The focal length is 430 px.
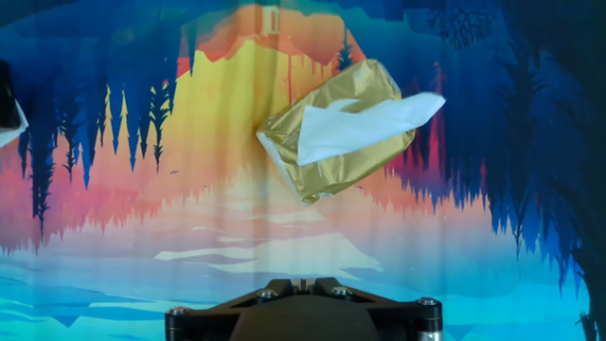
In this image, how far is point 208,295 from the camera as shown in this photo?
41.0 cm
